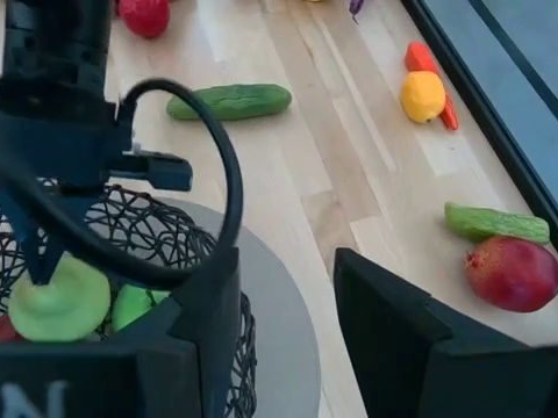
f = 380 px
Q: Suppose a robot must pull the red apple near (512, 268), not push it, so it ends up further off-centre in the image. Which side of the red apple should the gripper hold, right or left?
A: right
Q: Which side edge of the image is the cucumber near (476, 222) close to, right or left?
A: right
